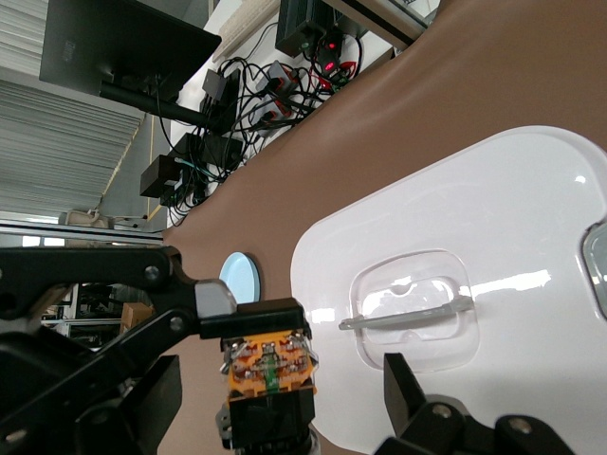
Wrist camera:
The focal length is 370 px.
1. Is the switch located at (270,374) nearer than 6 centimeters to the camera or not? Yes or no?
no
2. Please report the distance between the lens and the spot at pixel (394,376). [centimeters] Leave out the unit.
13.0
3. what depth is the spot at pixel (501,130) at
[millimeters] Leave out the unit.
422
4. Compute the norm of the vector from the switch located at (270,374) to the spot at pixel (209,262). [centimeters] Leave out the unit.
94.4
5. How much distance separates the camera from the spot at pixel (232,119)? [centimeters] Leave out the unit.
103.1
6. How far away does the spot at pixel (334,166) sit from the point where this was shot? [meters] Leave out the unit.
0.651
